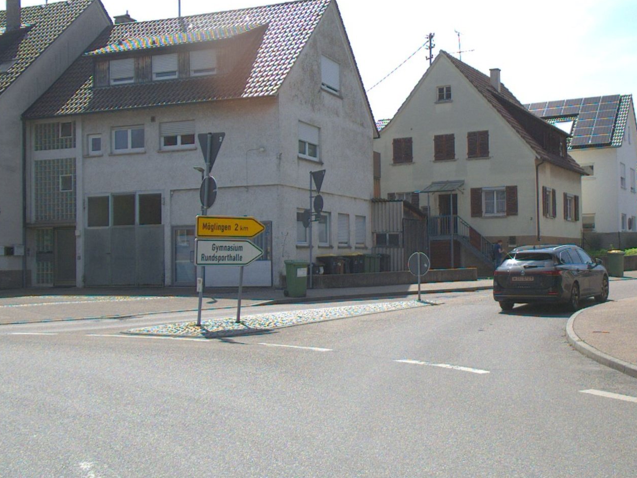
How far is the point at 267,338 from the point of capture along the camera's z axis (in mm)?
14317

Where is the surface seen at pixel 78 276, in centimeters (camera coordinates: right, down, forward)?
(-889, 132, 3105)

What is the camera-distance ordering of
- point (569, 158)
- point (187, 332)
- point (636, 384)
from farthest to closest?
point (569, 158), point (187, 332), point (636, 384)

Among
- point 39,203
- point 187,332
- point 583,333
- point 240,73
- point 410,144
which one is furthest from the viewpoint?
point 410,144

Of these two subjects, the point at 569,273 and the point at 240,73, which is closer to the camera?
the point at 569,273

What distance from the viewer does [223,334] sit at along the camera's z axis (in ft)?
48.6

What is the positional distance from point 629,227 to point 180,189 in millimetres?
31615

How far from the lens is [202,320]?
17.9 meters

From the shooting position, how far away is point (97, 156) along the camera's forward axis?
31.2m

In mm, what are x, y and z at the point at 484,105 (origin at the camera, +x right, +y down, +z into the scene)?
(7970, -6114, 38694)

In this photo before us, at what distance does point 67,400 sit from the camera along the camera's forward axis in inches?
326

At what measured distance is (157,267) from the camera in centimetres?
2987

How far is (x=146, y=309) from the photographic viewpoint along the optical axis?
72.1 ft

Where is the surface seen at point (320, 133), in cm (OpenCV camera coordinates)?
(8, -383, 3115)

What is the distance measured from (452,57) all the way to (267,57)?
1398 centimetres

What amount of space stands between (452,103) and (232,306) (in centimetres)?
2064

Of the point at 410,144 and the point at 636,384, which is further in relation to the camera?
the point at 410,144

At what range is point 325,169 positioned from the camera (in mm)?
31412

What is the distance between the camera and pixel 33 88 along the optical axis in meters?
32.3

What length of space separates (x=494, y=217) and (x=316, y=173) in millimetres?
11498

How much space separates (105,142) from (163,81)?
9.91 feet

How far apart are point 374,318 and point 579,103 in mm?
38162
